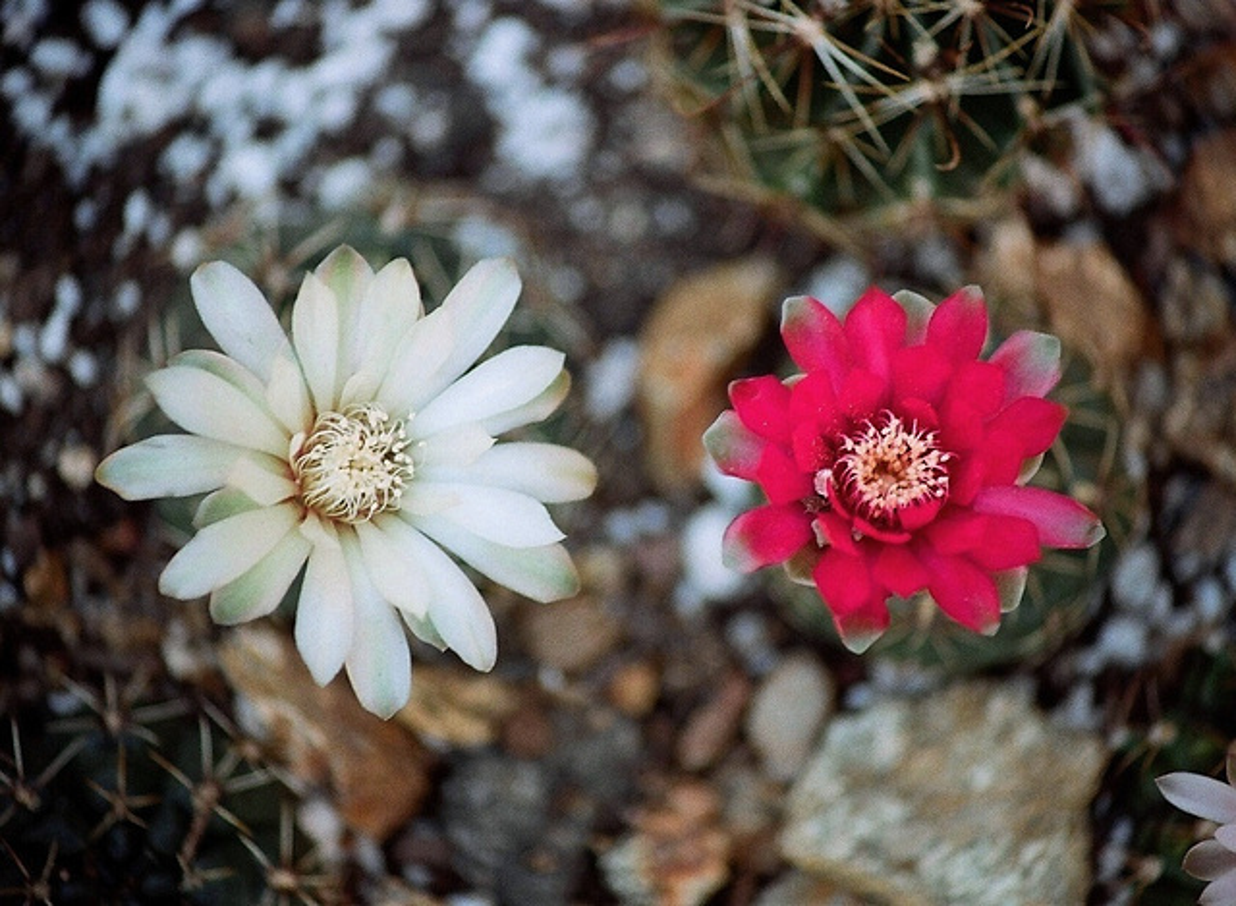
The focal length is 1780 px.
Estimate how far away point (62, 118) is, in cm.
25.0
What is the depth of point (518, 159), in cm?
26.1
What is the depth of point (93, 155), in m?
0.25
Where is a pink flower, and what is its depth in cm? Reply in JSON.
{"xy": [898, 458], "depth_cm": 18.0}
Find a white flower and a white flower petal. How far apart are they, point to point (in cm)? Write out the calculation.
White flower: at (360, 464), depth: about 18.2 cm
White flower petal: at (375, 646), depth: about 17.9 cm
Offset across the image: about 1.8 cm
Depth offset = 18.2 - 17.9 = 0.3 cm
Straight-line distance = sqrt(offset across the image^2 + depth offset^2) = sqrt(1.8^2 + 0.3^2) = 1.8 cm
